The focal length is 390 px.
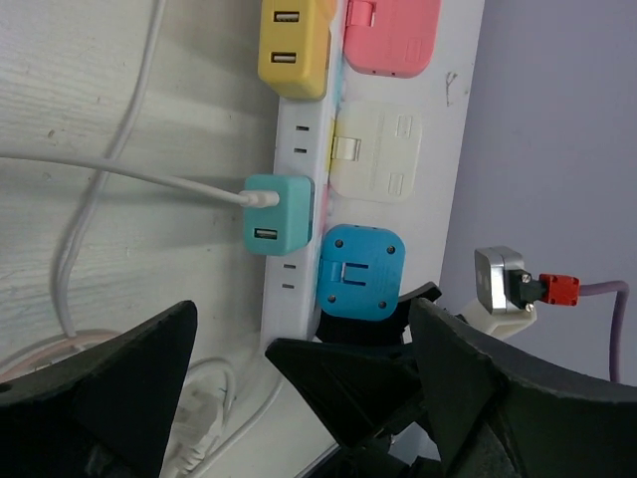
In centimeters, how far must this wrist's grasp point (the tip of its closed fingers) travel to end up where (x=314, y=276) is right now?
10.7

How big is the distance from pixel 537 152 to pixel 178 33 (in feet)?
1.84

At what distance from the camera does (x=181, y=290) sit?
0.796 ft

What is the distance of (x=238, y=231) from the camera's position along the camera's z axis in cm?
27.1

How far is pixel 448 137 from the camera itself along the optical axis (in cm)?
55.5

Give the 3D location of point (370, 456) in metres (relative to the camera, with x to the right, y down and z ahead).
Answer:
(0.054, 0.253, 0.455)

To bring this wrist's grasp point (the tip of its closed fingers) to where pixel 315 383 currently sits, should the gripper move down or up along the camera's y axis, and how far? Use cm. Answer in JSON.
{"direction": "down", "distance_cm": 6.6}

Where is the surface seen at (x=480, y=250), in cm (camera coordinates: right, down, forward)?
(11.1, 0.6, 27.8)

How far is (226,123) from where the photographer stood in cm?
24.5

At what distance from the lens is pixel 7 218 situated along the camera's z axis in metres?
0.17

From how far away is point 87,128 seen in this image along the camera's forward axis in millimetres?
182

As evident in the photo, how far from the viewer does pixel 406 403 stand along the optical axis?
229 mm

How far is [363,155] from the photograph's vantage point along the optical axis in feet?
0.85

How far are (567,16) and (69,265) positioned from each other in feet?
2.28

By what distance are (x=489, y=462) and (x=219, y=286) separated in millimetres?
215

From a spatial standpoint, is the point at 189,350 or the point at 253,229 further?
the point at 253,229

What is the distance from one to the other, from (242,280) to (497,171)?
506 millimetres

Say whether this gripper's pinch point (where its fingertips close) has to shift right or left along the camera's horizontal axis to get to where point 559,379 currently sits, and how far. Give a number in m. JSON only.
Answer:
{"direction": "right", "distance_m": 0.053}

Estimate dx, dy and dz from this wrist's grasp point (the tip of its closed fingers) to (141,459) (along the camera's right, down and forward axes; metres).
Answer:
(-0.041, 0.034, -0.044)

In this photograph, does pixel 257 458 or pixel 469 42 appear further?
pixel 469 42

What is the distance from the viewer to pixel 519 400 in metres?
0.07

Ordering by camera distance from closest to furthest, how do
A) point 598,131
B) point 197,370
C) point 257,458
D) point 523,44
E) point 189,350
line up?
1. point 189,350
2. point 197,370
3. point 257,458
4. point 598,131
5. point 523,44

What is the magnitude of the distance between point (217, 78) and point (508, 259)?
0.709ft

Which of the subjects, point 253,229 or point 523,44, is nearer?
point 253,229

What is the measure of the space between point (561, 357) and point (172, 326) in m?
0.65

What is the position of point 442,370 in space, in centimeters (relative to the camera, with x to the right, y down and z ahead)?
(3.4, 3.7, 11.1)

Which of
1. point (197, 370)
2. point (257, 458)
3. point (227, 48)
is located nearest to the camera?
point (227, 48)
